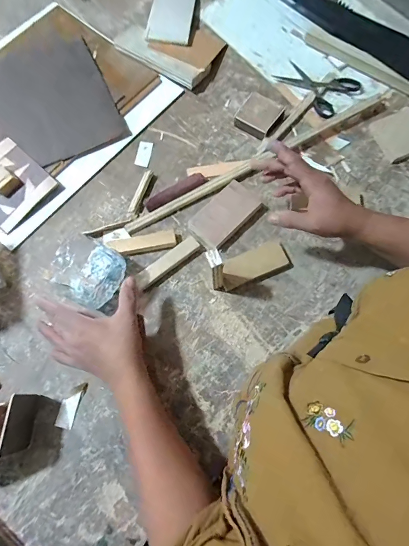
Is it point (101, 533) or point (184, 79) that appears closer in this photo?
point (101, 533)

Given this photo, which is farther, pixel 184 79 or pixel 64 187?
pixel 184 79

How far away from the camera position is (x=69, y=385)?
433mm

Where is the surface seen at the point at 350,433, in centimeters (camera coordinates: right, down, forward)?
(9.3, 10.3, 19.9)

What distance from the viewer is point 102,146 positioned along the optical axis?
0.55 m

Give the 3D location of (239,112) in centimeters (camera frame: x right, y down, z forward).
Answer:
(6.0, -26.8, 55.9)

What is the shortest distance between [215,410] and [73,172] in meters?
0.43

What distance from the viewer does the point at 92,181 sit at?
0.54 m

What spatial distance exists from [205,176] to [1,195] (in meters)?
0.32

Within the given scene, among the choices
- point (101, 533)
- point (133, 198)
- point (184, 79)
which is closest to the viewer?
point (101, 533)

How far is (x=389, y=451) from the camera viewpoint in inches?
6.87

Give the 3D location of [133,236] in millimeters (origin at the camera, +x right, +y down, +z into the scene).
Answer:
(-110, -55, 501)

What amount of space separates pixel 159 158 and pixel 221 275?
0.776 ft

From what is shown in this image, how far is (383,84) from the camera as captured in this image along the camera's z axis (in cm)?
59.7

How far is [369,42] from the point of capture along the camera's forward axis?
0.62 m

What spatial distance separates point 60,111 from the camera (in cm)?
54.0

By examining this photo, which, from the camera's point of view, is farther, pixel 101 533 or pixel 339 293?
pixel 339 293

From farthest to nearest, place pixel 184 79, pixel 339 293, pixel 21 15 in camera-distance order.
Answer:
pixel 21 15 > pixel 184 79 > pixel 339 293

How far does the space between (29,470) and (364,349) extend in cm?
42.8

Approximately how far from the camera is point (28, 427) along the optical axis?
411 mm

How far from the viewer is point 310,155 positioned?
0.55 metres

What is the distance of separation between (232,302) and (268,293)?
5.5 centimetres

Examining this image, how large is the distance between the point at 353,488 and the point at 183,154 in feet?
1.69
